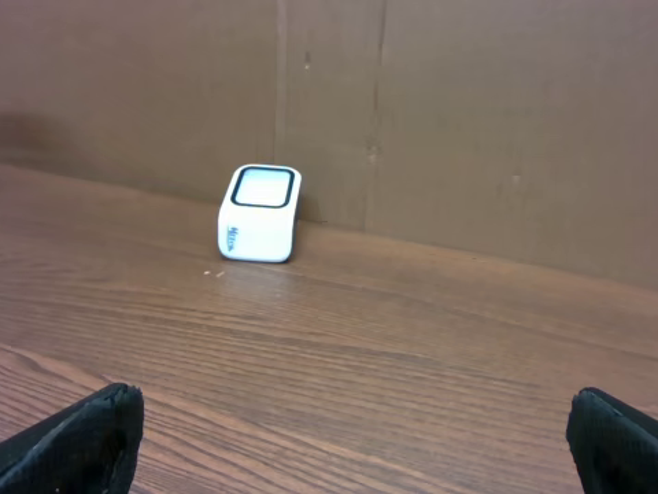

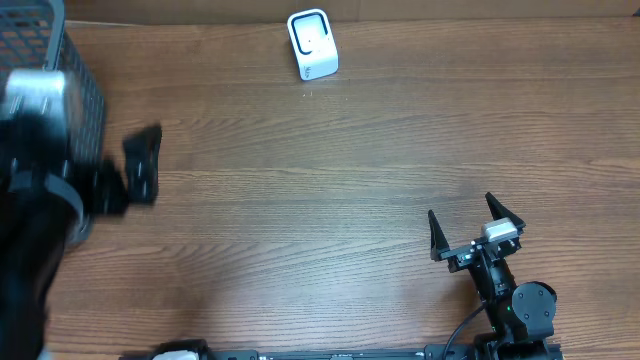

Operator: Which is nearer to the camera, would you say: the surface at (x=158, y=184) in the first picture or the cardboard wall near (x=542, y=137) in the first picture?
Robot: The closer one is the cardboard wall near (x=542, y=137) in the first picture.
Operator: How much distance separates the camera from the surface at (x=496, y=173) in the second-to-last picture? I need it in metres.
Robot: Maybe 0.553 m.
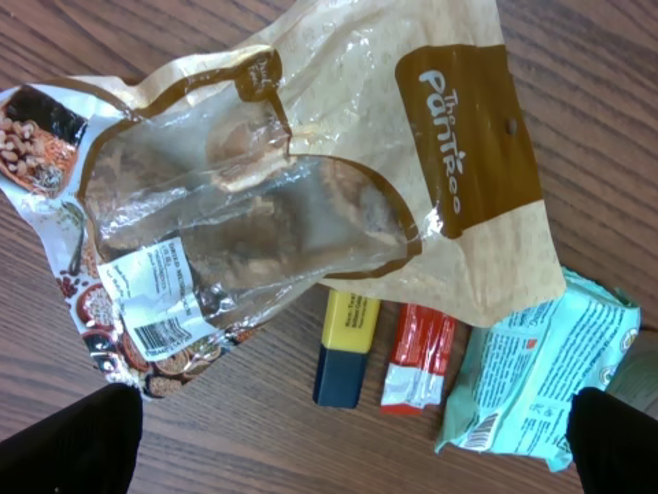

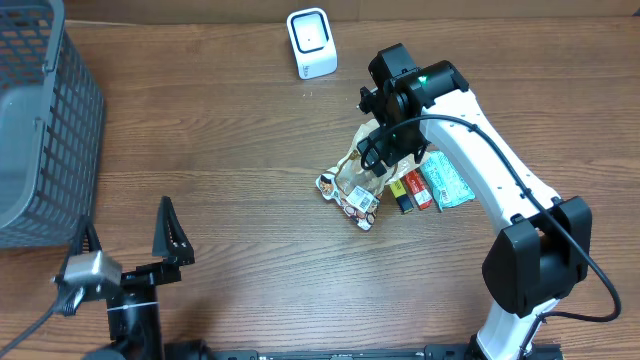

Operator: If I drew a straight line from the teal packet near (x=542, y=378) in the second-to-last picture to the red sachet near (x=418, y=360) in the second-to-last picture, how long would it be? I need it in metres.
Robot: About 0.061 m, straight-line.
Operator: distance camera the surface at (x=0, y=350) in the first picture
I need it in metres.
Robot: That's 0.387 m.
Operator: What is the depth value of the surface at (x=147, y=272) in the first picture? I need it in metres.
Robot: Estimated at 0.515 m.
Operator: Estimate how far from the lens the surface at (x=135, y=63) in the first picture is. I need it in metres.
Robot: Looks like 0.686 m.
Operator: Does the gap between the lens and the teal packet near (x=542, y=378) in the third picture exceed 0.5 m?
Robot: No
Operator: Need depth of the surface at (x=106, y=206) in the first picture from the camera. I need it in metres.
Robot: 0.687 m.
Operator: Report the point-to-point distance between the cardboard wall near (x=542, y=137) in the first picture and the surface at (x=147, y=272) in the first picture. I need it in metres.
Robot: Somewhere around 0.488 m.
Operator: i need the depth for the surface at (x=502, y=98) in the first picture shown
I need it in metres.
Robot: 0.517 m from the camera.
